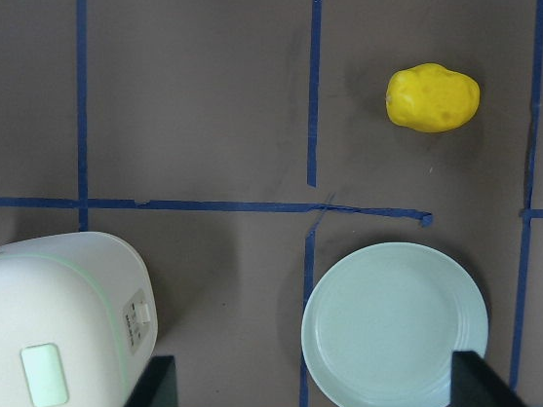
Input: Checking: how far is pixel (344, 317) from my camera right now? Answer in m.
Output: 0.496 m
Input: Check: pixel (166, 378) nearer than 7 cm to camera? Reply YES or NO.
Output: NO
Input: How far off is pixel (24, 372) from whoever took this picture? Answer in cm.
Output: 31.7 cm
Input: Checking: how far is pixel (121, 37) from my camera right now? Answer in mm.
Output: 471 mm
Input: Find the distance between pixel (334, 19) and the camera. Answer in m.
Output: 0.469 m
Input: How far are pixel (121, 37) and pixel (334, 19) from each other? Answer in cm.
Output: 22.4 cm
